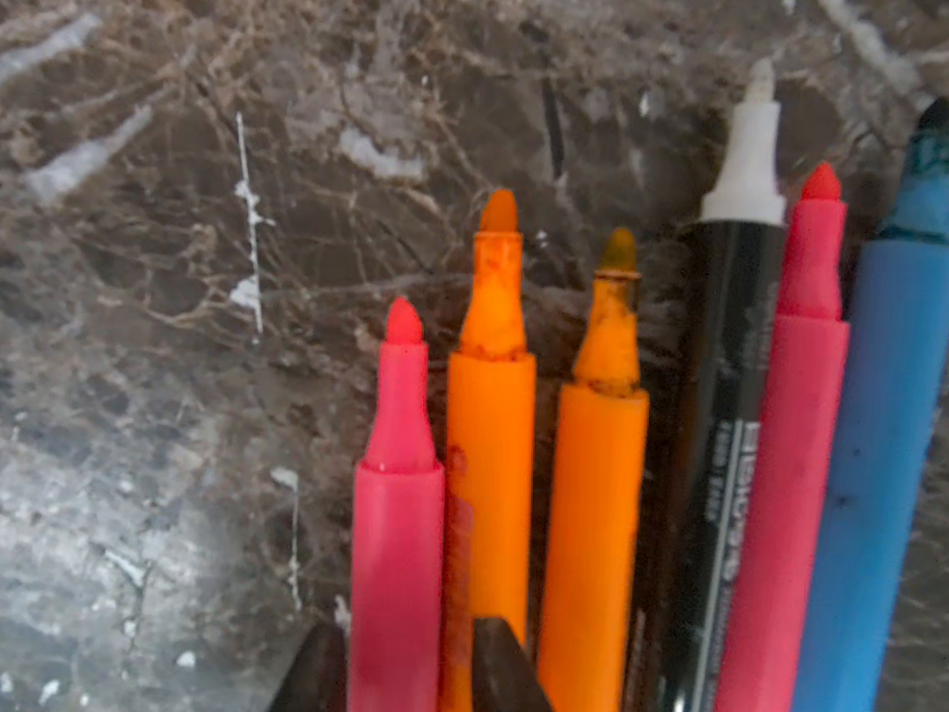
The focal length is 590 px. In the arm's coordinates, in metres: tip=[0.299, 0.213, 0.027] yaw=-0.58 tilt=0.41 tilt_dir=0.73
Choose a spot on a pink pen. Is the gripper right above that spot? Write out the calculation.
Pink pen: at (392, 524)
Spot straight below the gripper: (410, 655)
Error right in the image ~ -0.002 m
Error up in the image ~ 0.020 m
Image right, in the arm's axes = (cos(yaw), sin(yaw)) = (cos(-0.58), sin(-0.58)) = (0.836, -0.548)
Image up, in the arm's axes = (-sin(yaw), cos(yaw)) = (0.548, 0.836)
Move = error right * image right + error up * image up = -0.002 * (0.836, -0.548) + 0.020 * (0.548, 0.836) = (0.009, 0.018) m
New position = tip + move = (0.299, 0.213) + (0.009, 0.018) = (0.308, 0.231) m
Length of the move = sqrt(0.009**2 + 0.018**2) = 0.02012 m
Lined up (within 0.02 m)? 0.02012 >= 0.02, so no
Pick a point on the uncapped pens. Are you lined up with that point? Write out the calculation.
Uncapped pens: at (708, 480)
Spot straight below the gripper: (410, 655)
Error right in the image ~ 0.052 m
Error up in the image ~ 0.025 m
Image right, in the arm's axes = (cos(yaw), sin(yaw)) = (cos(-0.58), sin(-0.58)) = (0.836, -0.548)
Image up, in the arm's axes = (-sin(yaw), cos(yaw)) = (0.548, 0.836)
Move = error right * image right + error up * image up = 0.052 * (0.836, -0.548) + 0.025 * (0.548, 0.836) = (0.057, -0.008) m
New position = tip + move = (0.299, 0.213) + (0.057, -0.008) = (0.356, 0.205) m
Length of the move = sqrt(0.057**2 + (-0.008)**2) = 0.058 m
Lined up (within 0.02 m)? 0.058 >= 0.02, so no
